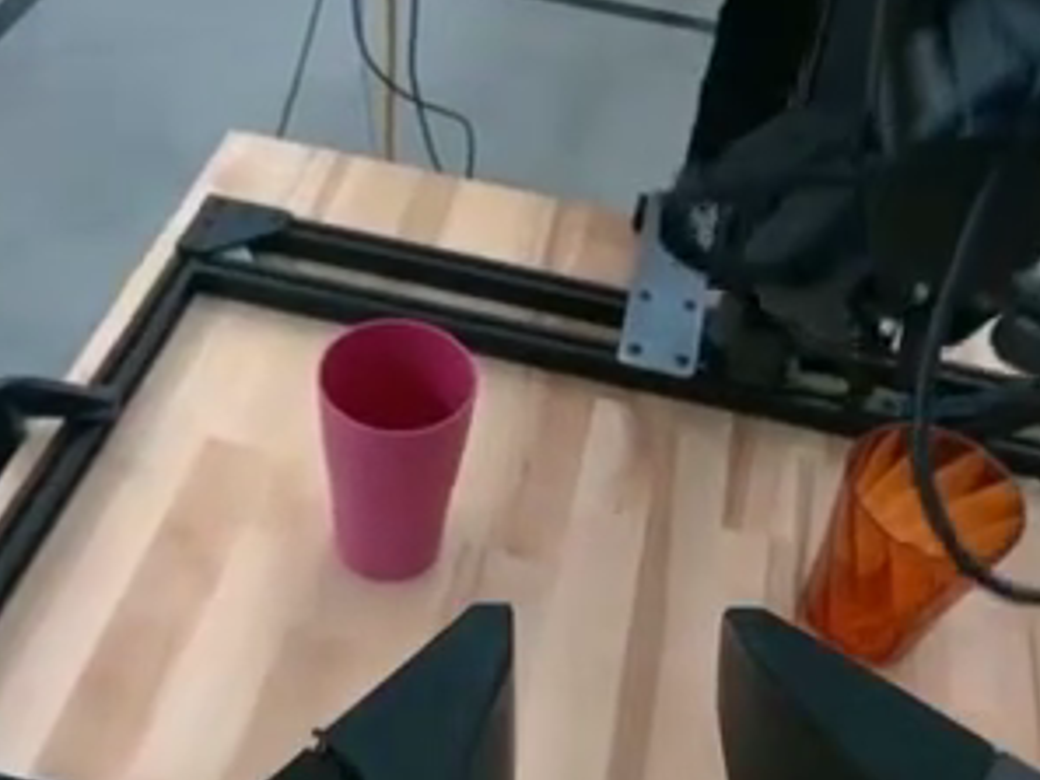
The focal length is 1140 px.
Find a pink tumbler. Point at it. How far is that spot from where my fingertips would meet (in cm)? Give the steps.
Where the fingertips would meet: pixel (622, 653), depth: about 11.0 cm
Pink tumbler: pixel (393, 449), depth: about 52.7 cm
Forward = object depth - fingertip depth = 52.7 - 11.0 = 41.7 cm
Right of the fingertips: about -6.7 cm
Down from the fingertips: about -2.2 cm
Distance = sqrt(forward^2 + right^2 + down^2) = sqrt(41.7^2 + (-6.7)^2 + (-2.2)^2) = 42.3 cm
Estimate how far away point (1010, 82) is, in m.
0.327
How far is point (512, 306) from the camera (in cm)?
76.7
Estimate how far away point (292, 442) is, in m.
0.675
